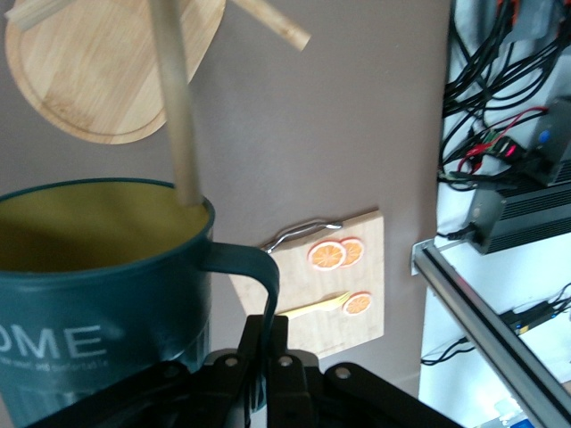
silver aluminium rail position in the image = (487, 320)
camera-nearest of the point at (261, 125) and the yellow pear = yellow pear not found
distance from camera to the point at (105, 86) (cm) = 31
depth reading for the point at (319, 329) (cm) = 63
